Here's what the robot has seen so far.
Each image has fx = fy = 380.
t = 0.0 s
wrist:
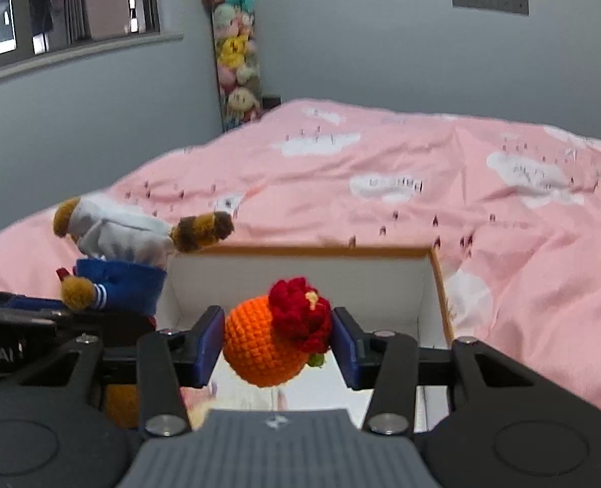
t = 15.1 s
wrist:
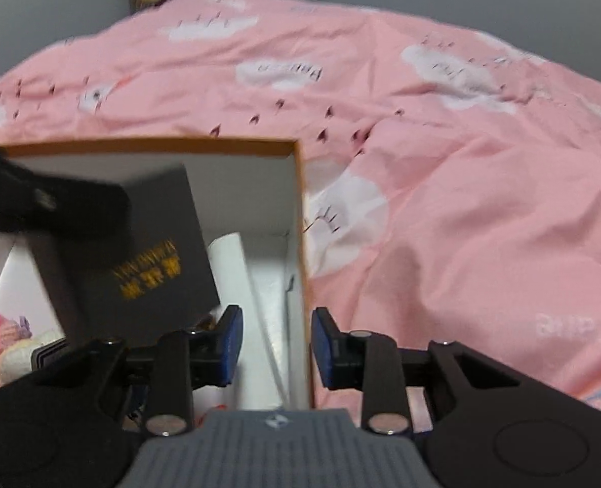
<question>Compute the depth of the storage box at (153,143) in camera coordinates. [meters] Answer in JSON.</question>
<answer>{"estimate_m": 0.267}</answer>
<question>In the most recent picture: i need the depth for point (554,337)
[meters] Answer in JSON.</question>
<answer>{"estimate_m": 0.209}</answer>
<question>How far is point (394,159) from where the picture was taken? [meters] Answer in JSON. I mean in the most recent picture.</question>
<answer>{"estimate_m": 0.375}</answer>
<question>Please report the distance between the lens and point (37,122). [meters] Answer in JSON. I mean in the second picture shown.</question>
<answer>{"estimate_m": 0.431}</answer>
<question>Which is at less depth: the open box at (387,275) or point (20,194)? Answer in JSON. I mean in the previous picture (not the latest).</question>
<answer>{"estimate": "open box at (387,275)"}</answer>
